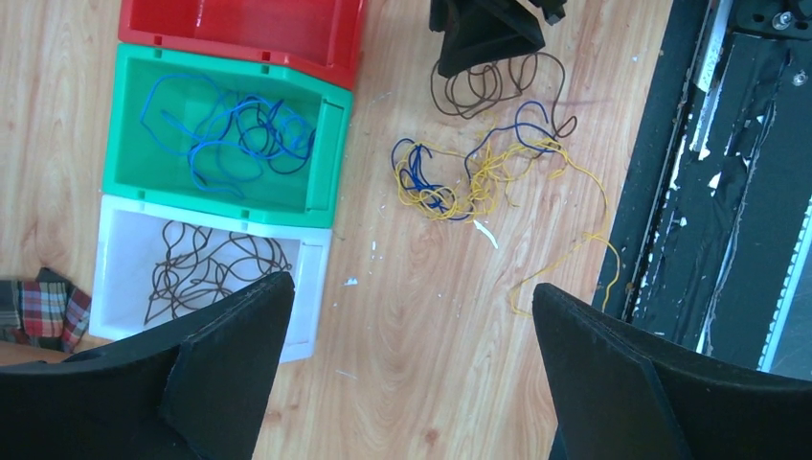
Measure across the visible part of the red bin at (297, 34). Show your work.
Physical size ≈ 17.1 cm
Edges: (140, 44), (359, 44)
Size in pixels = 359 - 140 = 219 px
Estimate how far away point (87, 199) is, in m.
0.419
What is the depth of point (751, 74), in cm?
35.6
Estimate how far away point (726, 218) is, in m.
0.366
